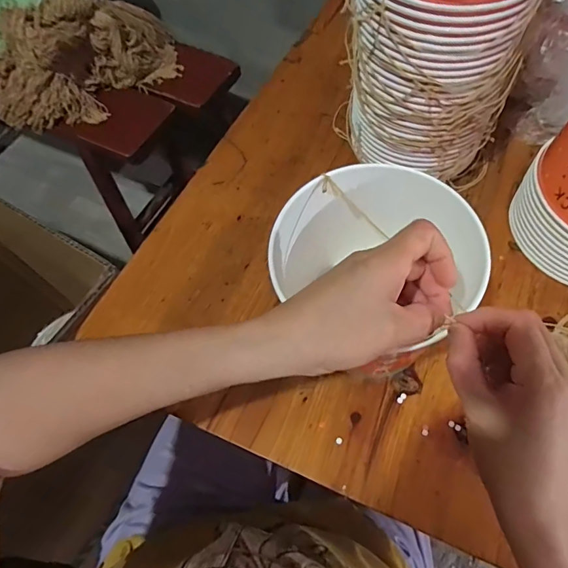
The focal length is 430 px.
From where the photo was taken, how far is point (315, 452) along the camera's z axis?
1.255 feet

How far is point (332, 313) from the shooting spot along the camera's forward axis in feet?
0.75

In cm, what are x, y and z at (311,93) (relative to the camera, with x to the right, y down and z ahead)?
(4.3, -26.6, 57.9)

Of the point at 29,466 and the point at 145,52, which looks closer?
the point at 29,466

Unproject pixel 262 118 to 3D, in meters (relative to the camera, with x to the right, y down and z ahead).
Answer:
(-0.024, -0.226, 0.577)

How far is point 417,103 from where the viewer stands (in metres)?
0.40

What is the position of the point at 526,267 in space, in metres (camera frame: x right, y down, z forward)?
(0.269, -0.019, 0.435)

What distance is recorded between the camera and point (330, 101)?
0.57 metres

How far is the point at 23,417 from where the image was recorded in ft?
0.86

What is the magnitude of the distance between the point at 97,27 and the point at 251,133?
490mm

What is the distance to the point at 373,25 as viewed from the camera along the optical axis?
1.182 feet

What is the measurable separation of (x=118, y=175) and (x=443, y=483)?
1363 mm

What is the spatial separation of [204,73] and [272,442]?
0.82 meters

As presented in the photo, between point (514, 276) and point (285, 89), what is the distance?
1.291ft

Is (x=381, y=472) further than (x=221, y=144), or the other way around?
(x=221, y=144)

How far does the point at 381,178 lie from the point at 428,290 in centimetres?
11.6

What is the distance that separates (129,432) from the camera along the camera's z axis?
2.237 ft

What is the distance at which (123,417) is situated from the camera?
0.866 ft

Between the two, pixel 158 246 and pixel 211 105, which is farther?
pixel 211 105

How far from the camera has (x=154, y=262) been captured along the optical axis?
0.49 metres

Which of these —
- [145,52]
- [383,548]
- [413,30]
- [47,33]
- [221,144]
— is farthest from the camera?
[145,52]

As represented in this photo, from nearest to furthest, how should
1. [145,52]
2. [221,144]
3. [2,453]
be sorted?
1. [2,453]
2. [221,144]
3. [145,52]

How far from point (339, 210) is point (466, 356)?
7.20 inches
